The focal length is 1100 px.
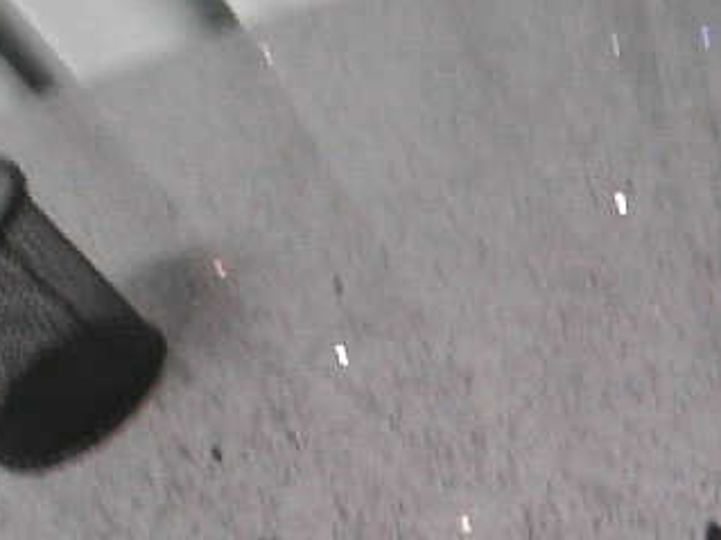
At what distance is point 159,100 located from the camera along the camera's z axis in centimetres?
65.7

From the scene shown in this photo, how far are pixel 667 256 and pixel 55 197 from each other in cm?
37.0

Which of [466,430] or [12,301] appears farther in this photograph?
[12,301]

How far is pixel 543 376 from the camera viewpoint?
0.364m

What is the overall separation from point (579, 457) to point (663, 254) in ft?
0.283

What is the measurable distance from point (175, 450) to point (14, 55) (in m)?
0.413

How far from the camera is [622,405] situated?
1.112 ft

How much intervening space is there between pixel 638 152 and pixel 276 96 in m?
0.233

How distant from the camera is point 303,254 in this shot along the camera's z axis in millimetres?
481

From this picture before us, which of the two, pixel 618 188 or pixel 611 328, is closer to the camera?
pixel 611 328

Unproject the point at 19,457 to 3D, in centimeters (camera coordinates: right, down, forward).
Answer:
(-13.3, 7.5, 45.8)

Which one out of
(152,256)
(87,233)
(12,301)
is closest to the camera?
(12,301)

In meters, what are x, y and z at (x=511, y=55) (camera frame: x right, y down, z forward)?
(0.071, -0.100, 0.517)

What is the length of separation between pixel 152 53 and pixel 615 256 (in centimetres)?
41.2

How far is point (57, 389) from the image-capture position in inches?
17.74

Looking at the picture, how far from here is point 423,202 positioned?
0.467 m

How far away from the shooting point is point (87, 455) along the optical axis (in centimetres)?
45.2

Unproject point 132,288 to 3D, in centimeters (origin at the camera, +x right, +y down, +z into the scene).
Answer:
(-10.3, 0.9, 52.6)

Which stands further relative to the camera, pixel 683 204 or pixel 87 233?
pixel 87 233

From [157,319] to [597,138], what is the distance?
0.206 metres

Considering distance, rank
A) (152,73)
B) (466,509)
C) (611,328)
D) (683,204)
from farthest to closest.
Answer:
(152,73) → (683,204) → (611,328) → (466,509)

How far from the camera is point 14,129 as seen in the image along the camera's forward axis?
28.45 inches

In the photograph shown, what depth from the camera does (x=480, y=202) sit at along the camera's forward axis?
448 mm
